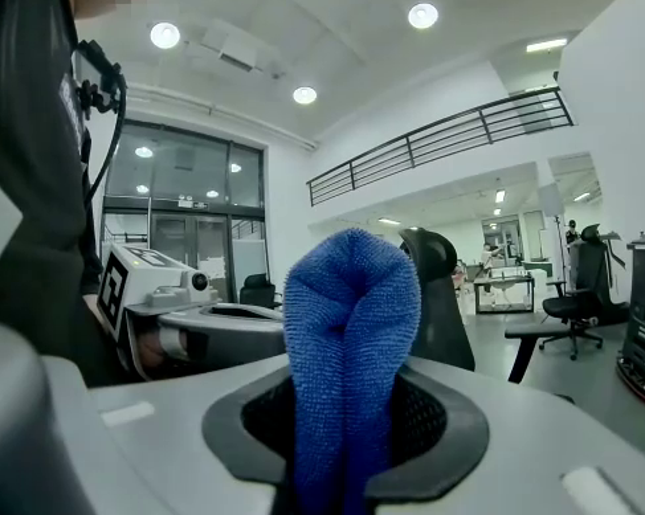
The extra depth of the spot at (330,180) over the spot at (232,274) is 0.7 m.
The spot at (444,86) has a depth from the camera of 2.8 m.
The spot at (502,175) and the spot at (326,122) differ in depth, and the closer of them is the spot at (502,175).
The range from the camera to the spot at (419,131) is 3.3 m.
